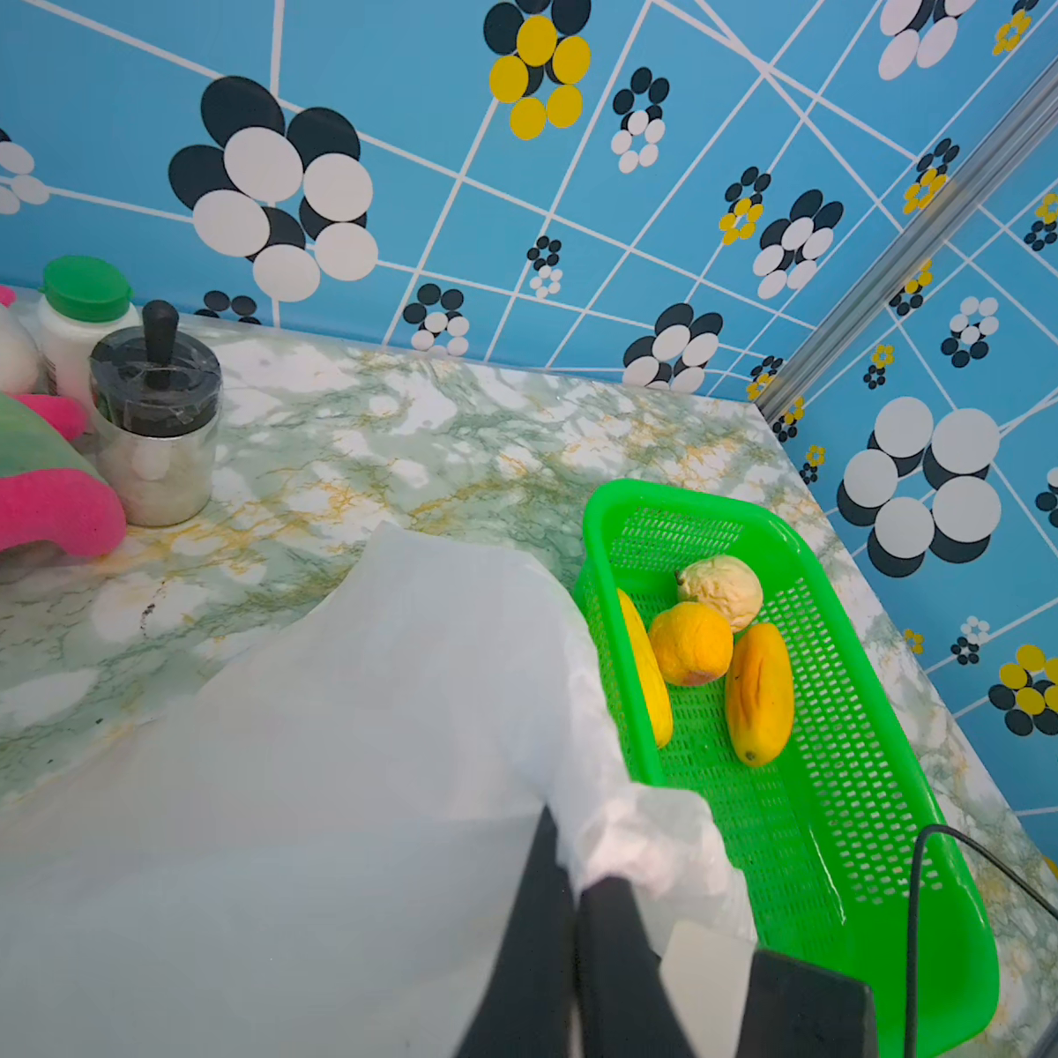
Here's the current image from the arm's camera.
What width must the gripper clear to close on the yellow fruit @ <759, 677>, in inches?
2.2
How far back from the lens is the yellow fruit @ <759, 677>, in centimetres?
51.6
